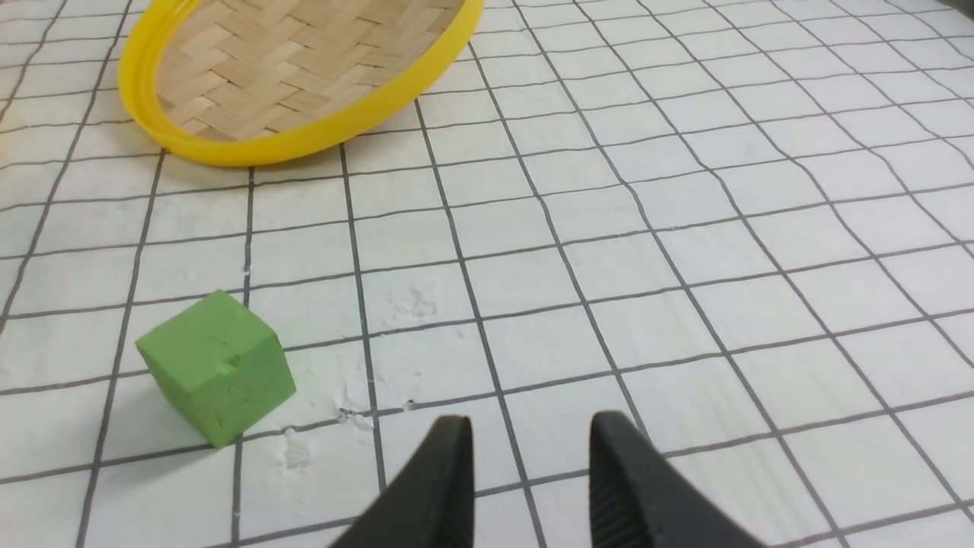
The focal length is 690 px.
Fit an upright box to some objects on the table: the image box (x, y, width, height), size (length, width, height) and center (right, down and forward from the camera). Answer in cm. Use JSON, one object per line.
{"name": "green cube", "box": [135, 291, 161, 157], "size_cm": [3.6, 3.4, 3.6], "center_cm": [-9.5, 3.7, 24.8]}

